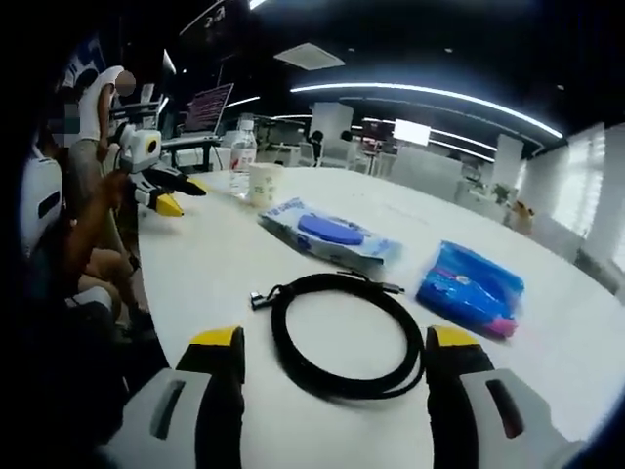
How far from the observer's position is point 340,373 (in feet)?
0.414

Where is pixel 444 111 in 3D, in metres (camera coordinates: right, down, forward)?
(2.703, -3.079, 3.779)

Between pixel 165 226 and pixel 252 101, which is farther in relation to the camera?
pixel 252 101

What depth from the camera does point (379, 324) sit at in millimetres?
176

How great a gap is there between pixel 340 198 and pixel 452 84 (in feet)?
12.814

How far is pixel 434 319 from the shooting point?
18.9 cm

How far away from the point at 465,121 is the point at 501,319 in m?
5.586

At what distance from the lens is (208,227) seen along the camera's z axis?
0.290 m

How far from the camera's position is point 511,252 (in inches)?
17.02

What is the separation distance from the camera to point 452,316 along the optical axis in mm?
187

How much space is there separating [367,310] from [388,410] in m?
0.103

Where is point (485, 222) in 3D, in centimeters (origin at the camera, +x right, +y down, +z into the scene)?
(65.4, -7.6, 71.2)

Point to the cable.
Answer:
(280,337)

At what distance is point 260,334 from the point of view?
0.145 metres

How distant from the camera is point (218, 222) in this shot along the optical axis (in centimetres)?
31.2

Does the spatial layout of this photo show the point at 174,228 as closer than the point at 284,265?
No

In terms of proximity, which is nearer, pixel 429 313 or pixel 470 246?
pixel 429 313

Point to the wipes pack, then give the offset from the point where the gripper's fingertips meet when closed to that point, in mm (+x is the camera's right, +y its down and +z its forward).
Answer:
(330, 234), offset (-13, -62, 159)

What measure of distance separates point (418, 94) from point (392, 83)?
82.8cm
